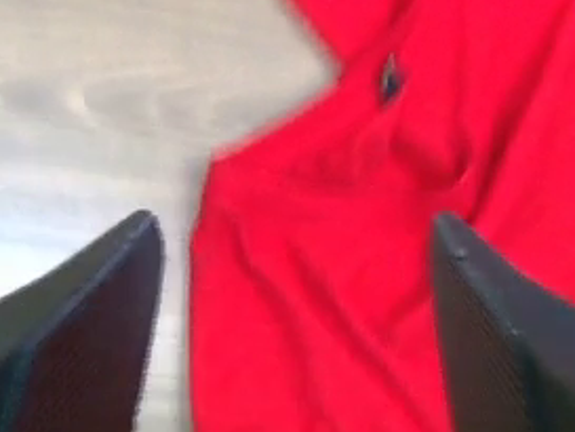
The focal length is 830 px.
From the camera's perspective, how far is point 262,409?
0.361 meters

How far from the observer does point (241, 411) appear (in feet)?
1.176

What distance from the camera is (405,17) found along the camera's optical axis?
0.415 metres

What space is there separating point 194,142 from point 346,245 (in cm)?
8.4

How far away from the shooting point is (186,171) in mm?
377

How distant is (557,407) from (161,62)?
13.21 inches

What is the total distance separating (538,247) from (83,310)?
0.338 meters

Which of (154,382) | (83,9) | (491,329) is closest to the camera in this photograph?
(491,329)

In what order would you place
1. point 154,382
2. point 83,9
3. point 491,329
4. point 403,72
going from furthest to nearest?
1. point 403,72
2. point 83,9
3. point 154,382
4. point 491,329

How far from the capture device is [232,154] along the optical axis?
37.9 centimetres

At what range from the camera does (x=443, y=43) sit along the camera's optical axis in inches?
16.54

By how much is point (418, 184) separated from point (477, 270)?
0.290 m

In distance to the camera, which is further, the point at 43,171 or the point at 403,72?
the point at 403,72

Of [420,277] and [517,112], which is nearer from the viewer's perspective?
[420,277]

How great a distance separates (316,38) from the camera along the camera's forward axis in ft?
1.335

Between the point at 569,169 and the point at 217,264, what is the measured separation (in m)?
0.191

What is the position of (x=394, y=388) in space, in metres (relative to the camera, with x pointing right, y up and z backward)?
(0.048, -0.075, -0.370)

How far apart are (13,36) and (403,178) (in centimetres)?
19.3

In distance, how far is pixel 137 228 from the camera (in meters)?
0.139

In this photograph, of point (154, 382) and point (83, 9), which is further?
point (83, 9)

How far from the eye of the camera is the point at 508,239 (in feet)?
1.331

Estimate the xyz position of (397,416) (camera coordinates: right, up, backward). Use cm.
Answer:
(4.8, -8.6, -36.8)

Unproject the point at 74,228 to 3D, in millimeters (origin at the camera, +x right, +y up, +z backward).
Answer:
(-91, -5, -360)
